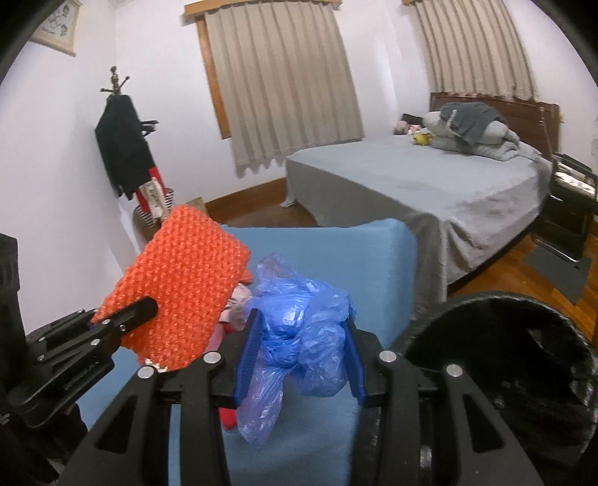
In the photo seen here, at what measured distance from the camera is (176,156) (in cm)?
207.0

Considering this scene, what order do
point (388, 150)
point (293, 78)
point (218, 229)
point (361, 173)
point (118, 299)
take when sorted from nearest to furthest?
point (118, 299) → point (218, 229) → point (361, 173) → point (388, 150) → point (293, 78)

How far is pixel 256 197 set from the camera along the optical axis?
2568 millimetres

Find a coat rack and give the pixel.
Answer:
(114, 83)

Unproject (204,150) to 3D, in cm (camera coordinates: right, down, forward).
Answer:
(-103.6, -112.9, 216.4)

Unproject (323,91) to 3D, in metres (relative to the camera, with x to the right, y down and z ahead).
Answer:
(0.269, -1.890, 2.154)

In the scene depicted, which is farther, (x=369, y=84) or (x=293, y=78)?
(x=369, y=84)

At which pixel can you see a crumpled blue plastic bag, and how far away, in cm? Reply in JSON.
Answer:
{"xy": [303, 329], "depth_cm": 10.3}

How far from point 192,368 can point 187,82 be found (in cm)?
273.0

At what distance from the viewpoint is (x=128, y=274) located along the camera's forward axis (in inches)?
5.31

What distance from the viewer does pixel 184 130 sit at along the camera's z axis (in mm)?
1967

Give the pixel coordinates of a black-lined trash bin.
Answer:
(497, 359)

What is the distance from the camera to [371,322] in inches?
11.08

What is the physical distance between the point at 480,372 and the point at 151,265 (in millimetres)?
429

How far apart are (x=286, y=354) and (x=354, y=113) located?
298.1 centimetres

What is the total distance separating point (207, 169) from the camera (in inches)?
89.73

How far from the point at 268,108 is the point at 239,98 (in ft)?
1.11

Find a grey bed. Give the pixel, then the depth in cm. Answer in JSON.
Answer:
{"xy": [430, 187], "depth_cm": 73.1}

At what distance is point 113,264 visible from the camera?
116.8cm

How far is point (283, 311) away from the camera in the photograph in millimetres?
113
